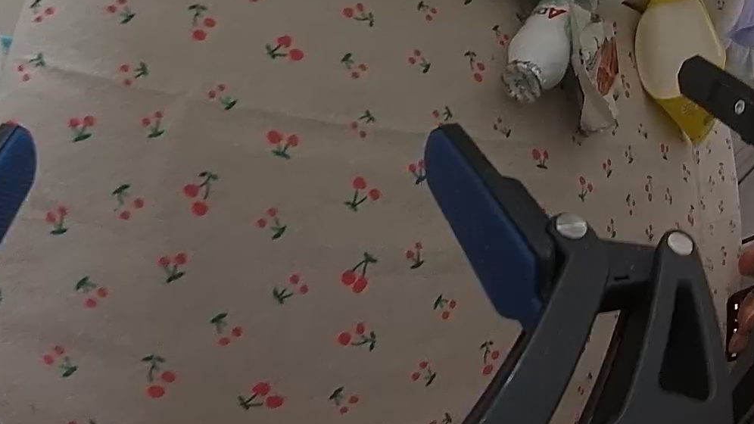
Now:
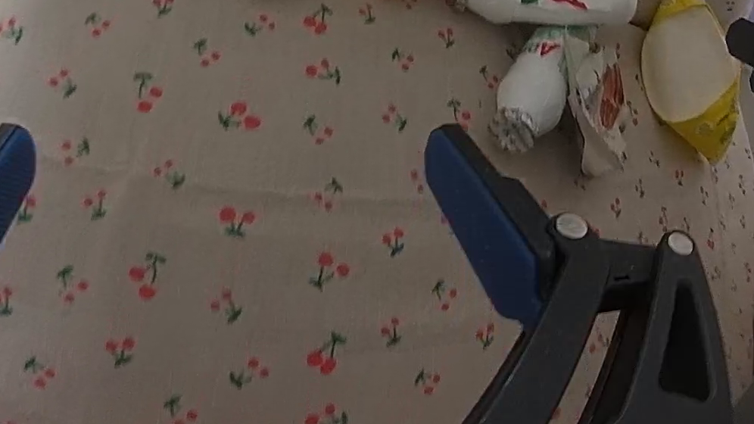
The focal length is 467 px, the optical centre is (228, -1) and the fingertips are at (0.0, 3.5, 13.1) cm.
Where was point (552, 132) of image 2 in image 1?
[555, 87]
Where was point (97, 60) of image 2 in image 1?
out of view
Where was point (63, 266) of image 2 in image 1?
[120, 184]
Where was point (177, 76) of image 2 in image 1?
[229, 10]
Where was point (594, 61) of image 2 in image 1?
[595, 30]
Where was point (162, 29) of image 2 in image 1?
out of view
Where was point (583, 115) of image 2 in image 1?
[584, 74]
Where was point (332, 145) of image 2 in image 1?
[366, 80]
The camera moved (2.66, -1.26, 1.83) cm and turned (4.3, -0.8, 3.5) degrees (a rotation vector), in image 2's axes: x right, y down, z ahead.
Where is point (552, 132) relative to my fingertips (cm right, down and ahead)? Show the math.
Match in image 1: (555, 87)
Lens distortion: too large to triangulate
Estimated depth ≈ 20.2 cm
Right of the camera ≈ 17.7 cm
Down from the camera ≈ 7.2 cm
Offset = (right, down, depth) − fingertips = (17.7, 7.2, 20.2) − (0.0, 3.5, 13.1) = (17.7, 3.7, 7.1) cm
If I closed now, would that point be between the fingertips? no
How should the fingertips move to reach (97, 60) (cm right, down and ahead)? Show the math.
Match in image 1: out of view, so can't triangulate
Estimated depth ≈ 20.2 cm
Right of the camera ≈ -5.9 cm
Down from the camera ≈ 2.7 cm
Offset = (right, down, depth) − fingertips = (-5.9, 2.7, 20.2) − (0.0, 3.5, 13.1) = (-5.9, -0.8, 7.1) cm
If I closed now, would that point be between the fingertips? no
